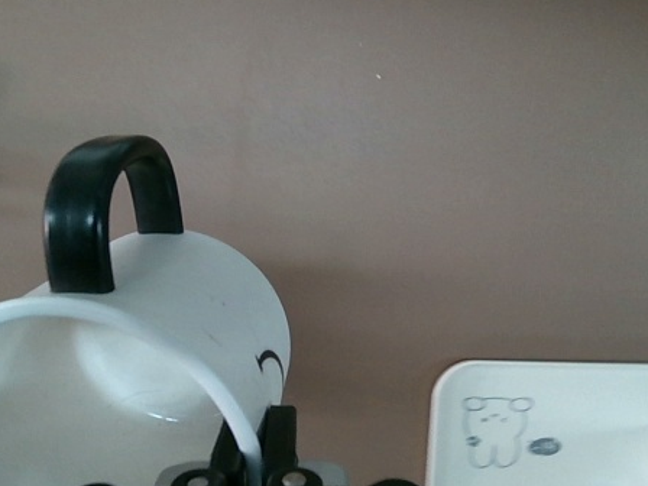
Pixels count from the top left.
Work out which of the spot at x=342, y=136 and the cup at x=104, y=397 is closer to the camera. Reply in plain English.
Answer: The cup at x=104, y=397 is the nearer one.
The spot at x=631, y=311 is how far from the camera? No need to be exact. Reply in plain English.
Answer: About 498 millimeters.
is the spot at x=616, y=344 closer than 1200 millimeters to the camera
Answer: Yes.
Depth reading at the spot at x=399, y=440? No need to be exact. Reply in plain English.
Answer: Close to 486 millimeters.
Quick one: depth of the spot at x=443, y=64? No need to be exact. Reply in plain English.
Answer: Depth: 458 millimeters.
Tell me the distance between the spot at x=399, y=440 and the cup at x=104, y=397. No need to be exact. Reply in plain English.
Answer: ~334 millimeters
please estimate depth for the spot at x=483, y=97
No need to be exact. Reply in plain English.
Answer: The camera is 465 millimeters from the spot at x=483, y=97.
